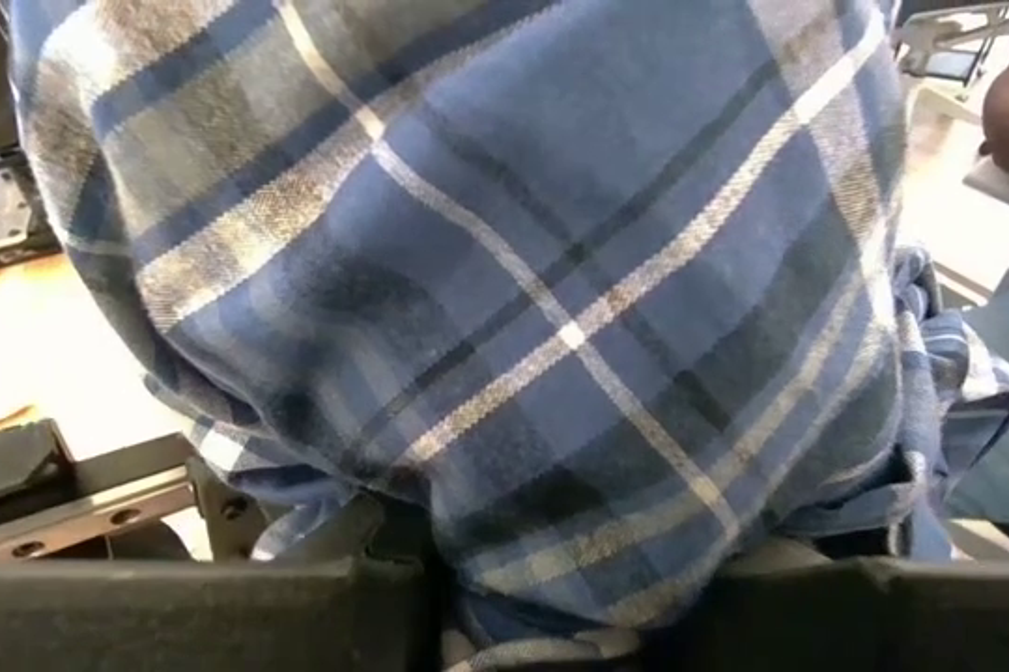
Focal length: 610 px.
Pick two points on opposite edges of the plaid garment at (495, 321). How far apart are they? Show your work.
Actual size ≈ 9.6 cm
Endpoints: (111, 321), (895, 321)
Size in the image = 895 - 111 = 784 px
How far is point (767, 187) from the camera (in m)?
0.061
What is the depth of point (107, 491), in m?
0.152
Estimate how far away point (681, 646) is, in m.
0.062
